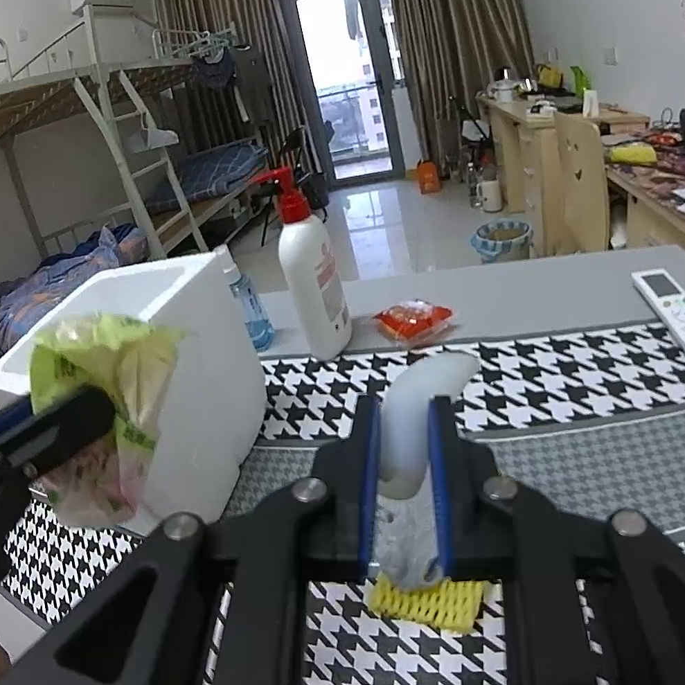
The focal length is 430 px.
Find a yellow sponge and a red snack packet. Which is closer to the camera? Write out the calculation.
Yellow sponge: at (449, 607), depth ≈ 19.3 cm
Red snack packet: at (407, 322), depth ≈ 43.5 cm
Compare the depths: 19.3 < 43.5
Closer: yellow sponge
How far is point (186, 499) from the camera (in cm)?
24.6
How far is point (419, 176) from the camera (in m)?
3.37
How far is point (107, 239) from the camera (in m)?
1.46
